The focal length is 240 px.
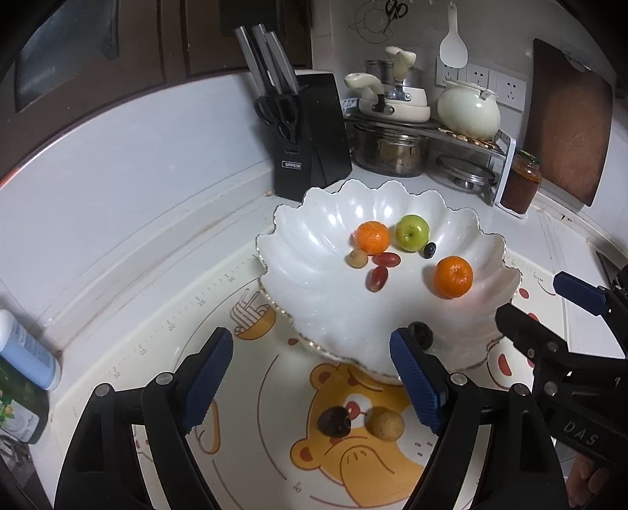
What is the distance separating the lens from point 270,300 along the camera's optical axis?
186mm

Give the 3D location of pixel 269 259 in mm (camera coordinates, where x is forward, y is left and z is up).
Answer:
(238, 41, 7)

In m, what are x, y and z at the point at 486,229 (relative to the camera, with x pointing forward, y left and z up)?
(0.361, -0.329, 0.069)

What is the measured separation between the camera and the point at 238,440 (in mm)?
160

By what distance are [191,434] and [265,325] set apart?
0.14 meters

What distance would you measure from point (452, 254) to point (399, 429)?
23.4 centimetres

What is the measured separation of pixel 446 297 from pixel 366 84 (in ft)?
1.17

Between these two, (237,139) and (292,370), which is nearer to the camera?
(292,370)

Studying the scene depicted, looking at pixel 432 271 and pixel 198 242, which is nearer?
pixel 432 271

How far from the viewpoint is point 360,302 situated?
0.837ft

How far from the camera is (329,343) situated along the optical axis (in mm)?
196

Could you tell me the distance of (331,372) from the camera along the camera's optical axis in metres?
0.21

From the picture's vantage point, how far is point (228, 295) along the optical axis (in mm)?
279

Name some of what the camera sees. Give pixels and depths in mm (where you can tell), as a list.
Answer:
- black knife block [310,136]: 349 mm
- green apple [411,232]: 284 mm
- white scalloped bowl [314,271]: 285 mm
- blue bottle [22,353]
- tan round fruit [387,423]: 148 mm
- cream kettle [469,107]: 343 mm

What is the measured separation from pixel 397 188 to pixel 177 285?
34.0 centimetres

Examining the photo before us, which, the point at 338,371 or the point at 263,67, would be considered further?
the point at 263,67

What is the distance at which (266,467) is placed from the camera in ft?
0.47

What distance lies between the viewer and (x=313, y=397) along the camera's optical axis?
0.19 meters
